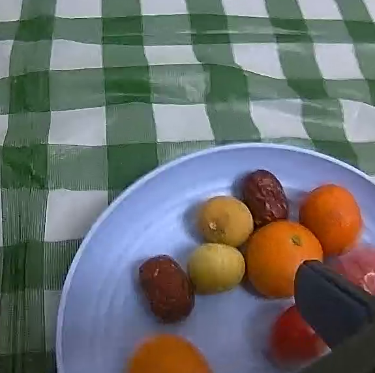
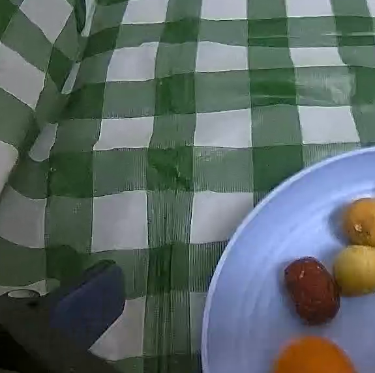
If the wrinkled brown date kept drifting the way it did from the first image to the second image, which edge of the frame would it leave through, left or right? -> Right
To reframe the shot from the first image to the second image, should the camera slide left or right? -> Left
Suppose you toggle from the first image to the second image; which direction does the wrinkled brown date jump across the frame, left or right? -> Right
